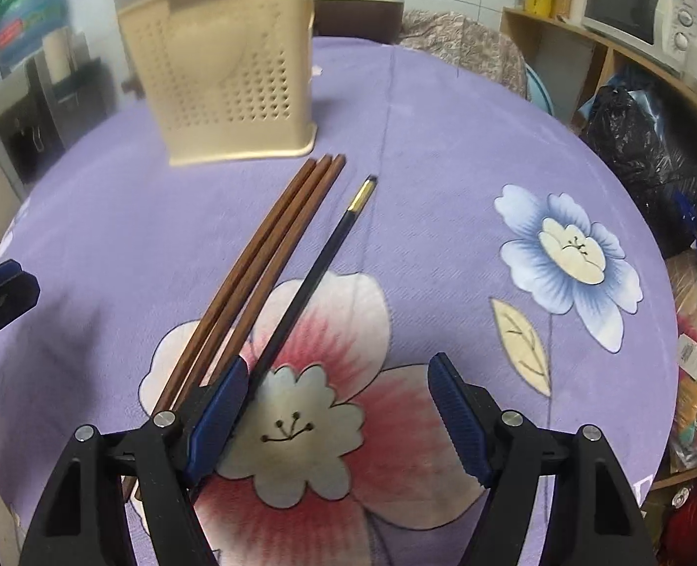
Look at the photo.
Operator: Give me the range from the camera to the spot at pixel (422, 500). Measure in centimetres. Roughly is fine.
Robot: Depth: 10 cm.
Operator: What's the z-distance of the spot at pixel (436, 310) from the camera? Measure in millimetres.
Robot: Estimated at 148 mm.
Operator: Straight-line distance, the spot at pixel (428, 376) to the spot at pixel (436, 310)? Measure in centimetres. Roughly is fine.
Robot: 4 cm
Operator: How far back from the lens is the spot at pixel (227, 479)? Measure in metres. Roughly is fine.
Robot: It's 0.10 m away.
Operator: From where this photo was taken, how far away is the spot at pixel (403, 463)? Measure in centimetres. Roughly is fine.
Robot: Around 11 cm.
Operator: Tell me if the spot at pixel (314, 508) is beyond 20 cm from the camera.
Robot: no
